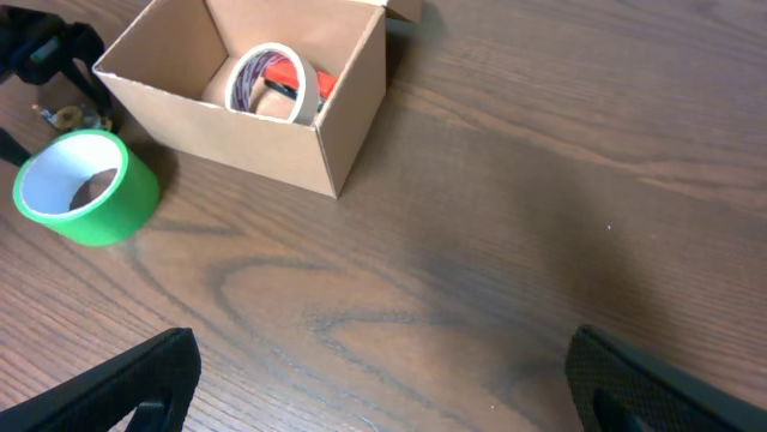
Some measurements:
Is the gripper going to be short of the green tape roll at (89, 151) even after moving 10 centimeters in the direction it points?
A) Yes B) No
A)
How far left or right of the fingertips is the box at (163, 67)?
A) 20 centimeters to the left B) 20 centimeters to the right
A)
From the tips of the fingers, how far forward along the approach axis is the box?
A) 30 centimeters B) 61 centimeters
A)
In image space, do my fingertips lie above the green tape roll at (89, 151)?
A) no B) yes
A)
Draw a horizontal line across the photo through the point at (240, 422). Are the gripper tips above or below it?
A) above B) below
A)
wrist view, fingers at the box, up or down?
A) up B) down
A)
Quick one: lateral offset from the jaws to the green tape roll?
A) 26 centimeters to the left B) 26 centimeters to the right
A)
